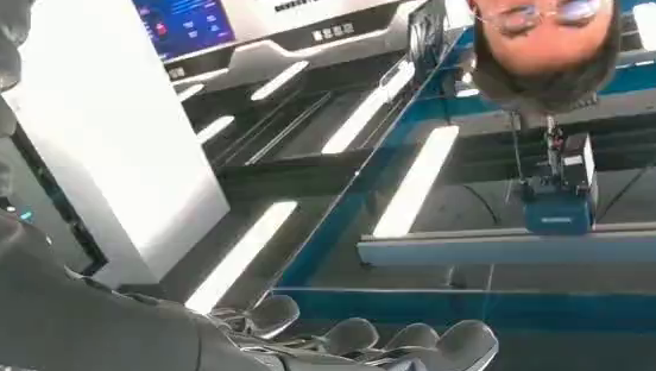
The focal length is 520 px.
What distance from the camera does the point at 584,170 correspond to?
188.6 cm

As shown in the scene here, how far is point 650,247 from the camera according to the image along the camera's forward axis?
76.13 inches

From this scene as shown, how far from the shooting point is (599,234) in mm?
2001

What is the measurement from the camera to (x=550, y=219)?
77.68 inches

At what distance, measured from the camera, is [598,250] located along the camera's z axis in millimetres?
2024
